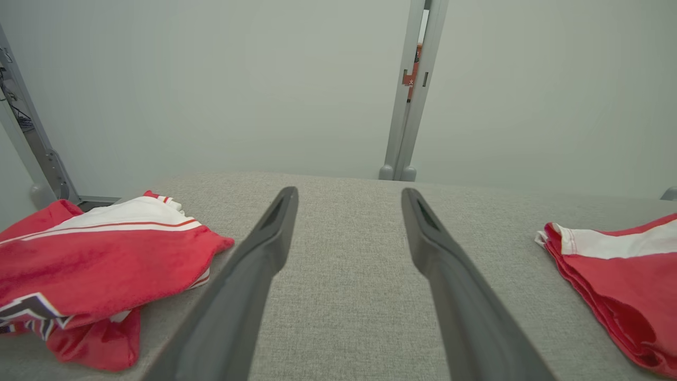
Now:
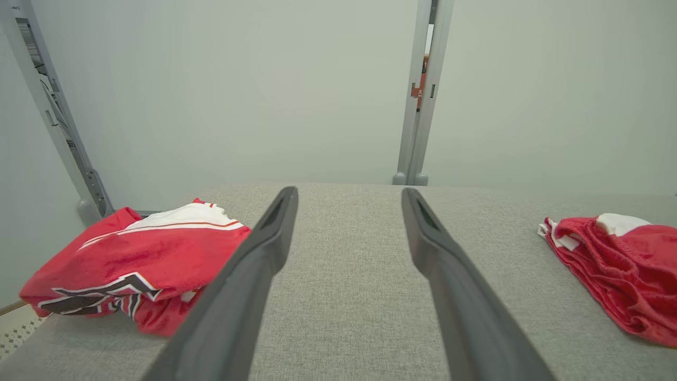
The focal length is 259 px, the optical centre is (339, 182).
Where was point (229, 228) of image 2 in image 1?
[182, 228]
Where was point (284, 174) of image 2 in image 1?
[264, 163]
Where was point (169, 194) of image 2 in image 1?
[138, 180]
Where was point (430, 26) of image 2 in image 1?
[425, 13]
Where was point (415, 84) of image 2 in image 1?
[407, 72]
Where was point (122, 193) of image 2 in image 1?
[86, 177]
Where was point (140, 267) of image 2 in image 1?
[45, 285]
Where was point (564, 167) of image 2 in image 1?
[554, 166]
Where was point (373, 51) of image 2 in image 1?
[363, 32]
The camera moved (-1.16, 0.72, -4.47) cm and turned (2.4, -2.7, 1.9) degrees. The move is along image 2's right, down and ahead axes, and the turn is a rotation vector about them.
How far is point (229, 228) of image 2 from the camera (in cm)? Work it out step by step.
Same point in image 1: (182, 228)
Lens distortion: small
With the camera's turn undone = (182, 228) rotated by (-2.4, 2.7, -1.9) degrees = (199, 243)
Parallax in x = 199 - 229 = -30 px
Pixels from centre = 199 - 339 = -140 px
Depth = (focal length * move right - pixels from centre * move ahead) / parallax = (259 * (-1.16) - (-140) * (-4.47)) / (-30) = (-300.44 - 625.8) / (-30) = -926.24 / (-30) = 30.9 cm
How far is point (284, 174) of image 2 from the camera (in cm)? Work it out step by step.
Same point in image 1: (264, 163)
Lens distortion: small
With the camera's turn undone = (264, 163) rotated by (-2.4, 2.7, -1.9) degrees = (277, 176)
Parallax in x = 277 - 284 = -7 px, too small to triangulate
Estimated depth: about 79.2 cm
